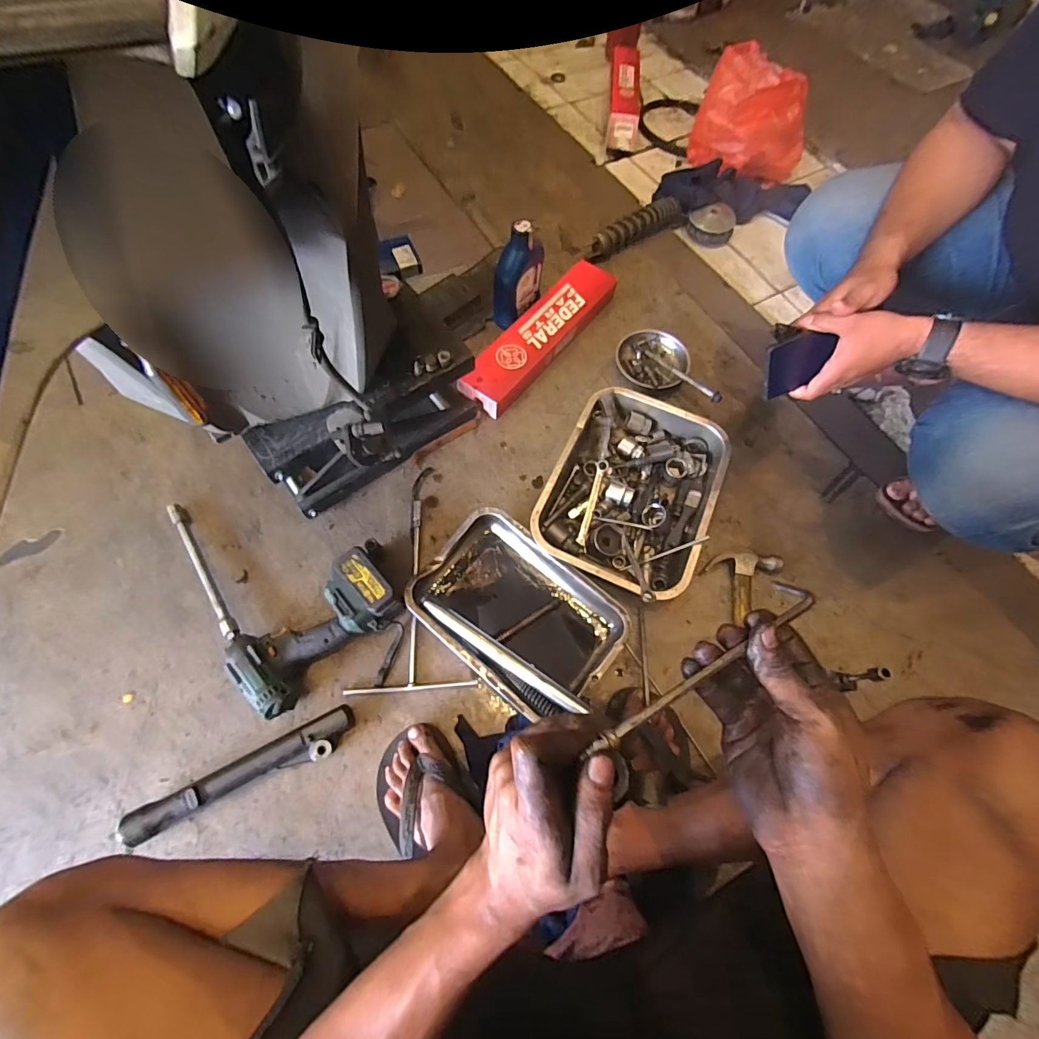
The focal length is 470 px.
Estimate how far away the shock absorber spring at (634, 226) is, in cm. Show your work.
Opposite edges: (583, 255), (683, 208)
Physical size ~ 26.5 cm
Size in the image = sqrt((683 - 583)**2 + (255 - 208)**2) = 110 px
Depth = focal length * physical size / size in the image = 470 * 26.5 / 110 = 113.2 cm
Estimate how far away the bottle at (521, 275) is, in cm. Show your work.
Opposite edges: (520, 220), (508, 328)
Physical size ~ 21.8 cm
Size in the image = sqrt((520 - 508)**2 + (328 - 220)**2) = 109 px
Depth = focal length * physical size / size in the image = 470 * 21.8 / 109 = 94.0 cm
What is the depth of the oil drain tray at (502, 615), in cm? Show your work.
Opposite edges: (422, 572), (590, 710)
Physical size ~ 33.9 cm
Size in the image = sqrt((590 - 422)**2 + (710 - 572)**2) = 217 px
Depth = focal length * physical size / size in the image = 470 * 33.9 / 217 = 73.4 cm
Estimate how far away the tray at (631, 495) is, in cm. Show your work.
Opposite edges: (678, 408), (598, 578)
Physical size ~ 32.7 cm
Size in the image = sqrt((678 - 598)**2 + (578 - 408)**2) = 188 px
Depth = focal length * physical size / size in the image = 470 * 32.7 / 188 = 81.8 cm
